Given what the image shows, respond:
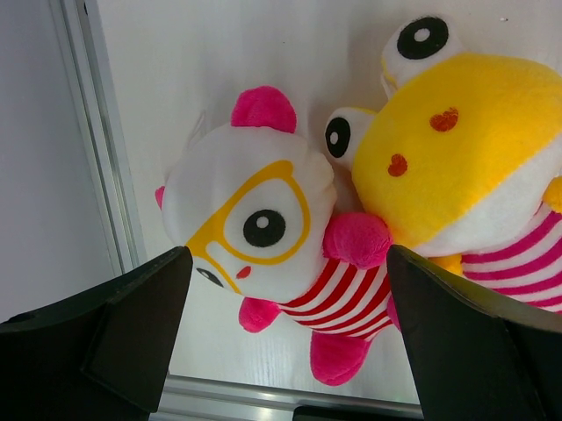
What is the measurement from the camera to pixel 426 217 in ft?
0.545

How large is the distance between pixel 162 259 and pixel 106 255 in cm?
27.2

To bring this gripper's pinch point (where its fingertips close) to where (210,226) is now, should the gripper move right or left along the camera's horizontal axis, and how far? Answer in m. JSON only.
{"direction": "left", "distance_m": 0.041}

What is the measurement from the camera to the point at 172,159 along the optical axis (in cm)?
26.9

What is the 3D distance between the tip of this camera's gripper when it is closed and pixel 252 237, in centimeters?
3.4

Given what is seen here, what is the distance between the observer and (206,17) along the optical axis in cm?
23.0

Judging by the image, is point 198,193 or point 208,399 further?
point 208,399

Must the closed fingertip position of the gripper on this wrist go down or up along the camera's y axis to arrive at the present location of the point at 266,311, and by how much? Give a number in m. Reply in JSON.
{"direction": "down", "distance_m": 0.049}

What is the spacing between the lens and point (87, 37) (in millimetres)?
271

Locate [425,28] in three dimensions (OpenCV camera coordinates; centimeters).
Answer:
(6.9, -9.0, 16.8)

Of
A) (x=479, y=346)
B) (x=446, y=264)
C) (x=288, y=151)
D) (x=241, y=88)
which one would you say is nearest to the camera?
(x=479, y=346)

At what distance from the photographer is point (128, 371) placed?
0.094m

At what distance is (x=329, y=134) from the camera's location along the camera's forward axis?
8.35 inches

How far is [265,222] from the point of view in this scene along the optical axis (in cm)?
17.4

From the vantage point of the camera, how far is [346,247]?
7.16 inches

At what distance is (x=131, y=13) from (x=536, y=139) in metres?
0.260

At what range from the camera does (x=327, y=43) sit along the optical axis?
0.221m

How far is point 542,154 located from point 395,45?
8.7 centimetres

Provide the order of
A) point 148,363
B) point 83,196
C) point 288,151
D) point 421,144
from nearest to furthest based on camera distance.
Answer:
point 148,363 < point 421,144 < point 288,151 < point 83,196

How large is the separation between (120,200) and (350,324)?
236mm

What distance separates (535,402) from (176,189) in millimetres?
180

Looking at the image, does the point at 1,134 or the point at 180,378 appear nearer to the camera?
the point at 1,134

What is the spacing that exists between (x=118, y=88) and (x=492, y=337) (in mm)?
281

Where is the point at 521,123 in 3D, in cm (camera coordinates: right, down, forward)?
(9.9, -3.7, 14.3)

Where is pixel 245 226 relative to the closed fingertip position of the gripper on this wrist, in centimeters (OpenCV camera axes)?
(-2.1, -1.1, 2.7)

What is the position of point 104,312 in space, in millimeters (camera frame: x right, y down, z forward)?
(-44, 25, 83)

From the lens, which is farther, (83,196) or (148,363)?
(83,196)
